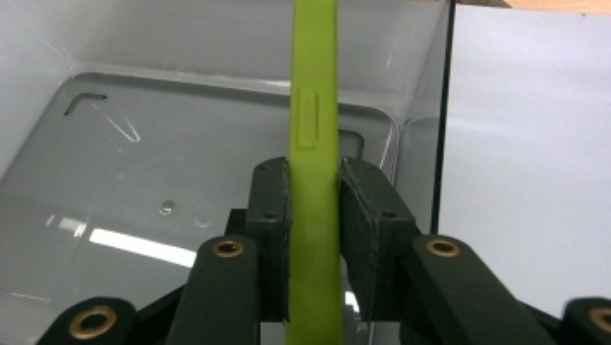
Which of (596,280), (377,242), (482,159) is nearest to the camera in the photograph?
(377,242)

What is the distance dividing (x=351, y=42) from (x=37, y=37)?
23.5 centimetres

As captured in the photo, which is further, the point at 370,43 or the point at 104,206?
the point at 370,43

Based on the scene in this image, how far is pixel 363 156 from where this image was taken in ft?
0.67

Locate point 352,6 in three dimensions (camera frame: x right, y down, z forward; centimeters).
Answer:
(3.2, -11.3, 25.4)

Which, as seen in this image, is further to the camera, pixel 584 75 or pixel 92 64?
pixel 92 64

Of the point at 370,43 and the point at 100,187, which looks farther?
the point at 370,43

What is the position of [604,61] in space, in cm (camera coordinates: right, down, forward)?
(16.8, -6.3, 21.9)

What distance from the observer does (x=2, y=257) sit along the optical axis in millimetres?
189

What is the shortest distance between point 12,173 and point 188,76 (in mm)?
121

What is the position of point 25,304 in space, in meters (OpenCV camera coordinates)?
(-0.140, 0.066, 0.177)

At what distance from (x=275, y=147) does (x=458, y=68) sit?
117 millimetres

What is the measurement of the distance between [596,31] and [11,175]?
35.8 cm

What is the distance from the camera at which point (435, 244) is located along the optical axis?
6.9 cm

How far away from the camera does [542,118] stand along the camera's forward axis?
0.674 ft

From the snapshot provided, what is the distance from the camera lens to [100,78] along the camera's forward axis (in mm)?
241

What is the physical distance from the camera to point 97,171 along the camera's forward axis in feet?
0.69

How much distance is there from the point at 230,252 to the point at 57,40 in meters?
0.29

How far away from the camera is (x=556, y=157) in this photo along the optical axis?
0.640 ft

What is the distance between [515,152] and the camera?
19.8 centimetres

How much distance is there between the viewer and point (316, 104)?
0.10 meters

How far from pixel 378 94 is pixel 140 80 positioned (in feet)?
0.50

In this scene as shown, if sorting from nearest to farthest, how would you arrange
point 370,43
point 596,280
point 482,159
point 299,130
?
point 299,130, point 596,280, point 482,159, point 370,43
